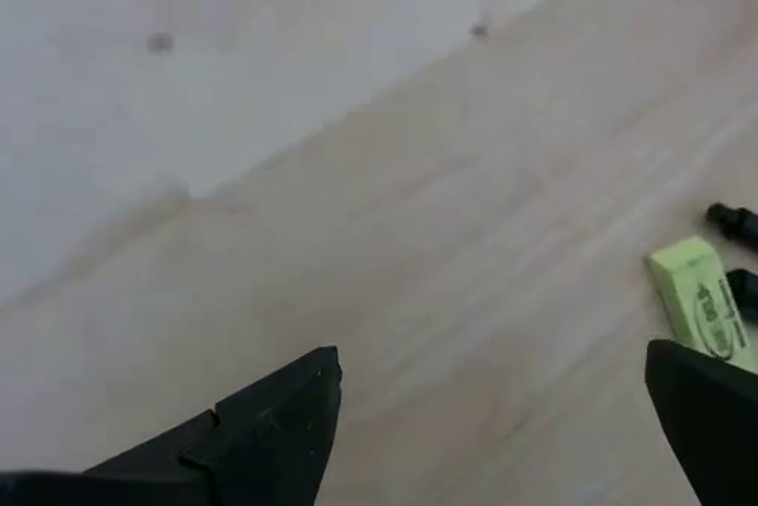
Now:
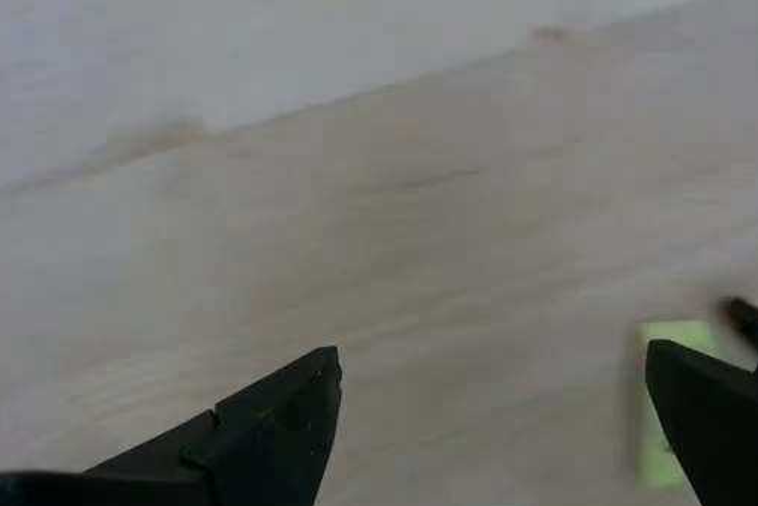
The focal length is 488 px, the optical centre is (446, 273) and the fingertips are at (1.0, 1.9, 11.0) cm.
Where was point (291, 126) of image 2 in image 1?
[273, 170]
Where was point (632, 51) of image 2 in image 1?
[548, 29]
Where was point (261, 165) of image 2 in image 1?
[255, 214]
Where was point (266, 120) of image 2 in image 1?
[247, 171]
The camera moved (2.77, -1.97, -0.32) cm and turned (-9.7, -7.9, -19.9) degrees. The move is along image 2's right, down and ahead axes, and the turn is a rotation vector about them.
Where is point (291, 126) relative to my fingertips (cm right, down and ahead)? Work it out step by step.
In image 1: (273, 170)
Lens distortion: small
Corrected for the turn = (273, 170) rotated by (9.7, 7.9, 19.9) degrees = (397, 42)
Parallax in x = 397 - 291 = 106 px
Pixels from centre = 397 - 446 = -49 px
Depth = (focal length × move right - pixels from centre × move ahead) / parallax = (488 × 2.77 - (-49) × (-0.32)) / 106 = (1351.76 - 15.68) / 106 = 1336.08 / 106 = 12.6 cm
Right of the camera = (x - centre x) × depth / focal length = (291 - 446) × 12.6 / 488 = -4.0 cm
Down from the camera = (y - centre y) × depth / focal length = (126 - 273) × 12.6 / 488 = -3.8 cm
From the fingertips = (right, down, depth) - fingertips = (-4.0, -3.8, 12.6) - (1.0, 1.9, 11.0) = (-5.0, -5.7, 1.6) cm
Between the fingers? no
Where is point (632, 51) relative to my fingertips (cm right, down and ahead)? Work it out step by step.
In image 1: (548, 29)
Lens distortion: small
Corrected for the turn = (548, 29) rotated by (9.7, 7.9, 19.9) degrees = (741, -28)
Parallax in x = 741 - 632 = 109 px
Pixels from centre = 741 - 446 = 295 px
Depth = (focal length × move right - pixels from centre × move ahead) / parallax = (488 × 2.77 - 295 × (-0.32)) / 109 = (1351.76 - (-94.4)) / 109 = 1446.16 / 109 = 13.3 cm
Right of the camera = (x - centre x) × depth / focal length = (632 - 446) × 13.3 / 488 = 5.1 cm
Down from the camera = (y - centre y) × depth / focal length = (51 - 273) × 13.3 / 488 = -6.1 cm
From the fingertips = (right, down, depth) - fingertips = (5.1, -6.1, 13.3) - (1.0, 1.9, 11.0) = (4.1, -8.0, 2.3) cm
Between the fingers? no
